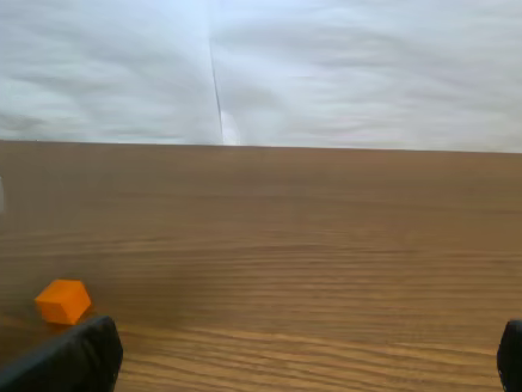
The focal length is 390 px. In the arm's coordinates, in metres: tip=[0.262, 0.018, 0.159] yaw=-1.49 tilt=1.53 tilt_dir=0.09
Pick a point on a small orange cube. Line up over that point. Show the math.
Small orange cube: pixel (62, 302)
Where the gripper would land: below the image
Error right in the image ≈ -0.210 m
Error up in the image ≈ 0.166 m
Image right, in the arm's axes = (cos(yaw), sin(yaw)) = (cos(-1.49), sin(-1.49)) = (0.081, -0.997)
Image up, in the arm's axes = (-sin(yaw), cos(yaw)) = (0.997, 0.081)
Move = error right × image right + error up × image up = -0.210 × (0.081, -0.997) + 0.166 × (0.997, 0.081) = (0.148, 0.223) m
New position = tip + move = (0.262, 0.018) + (0.148, 0.223) = (0.410, 0.241) m
Length of the move = √(0.148² + 0.223²) = 0.268 m
Lined up before the move (within 0.02 m)? 0.268 ≥ 0.02, so no
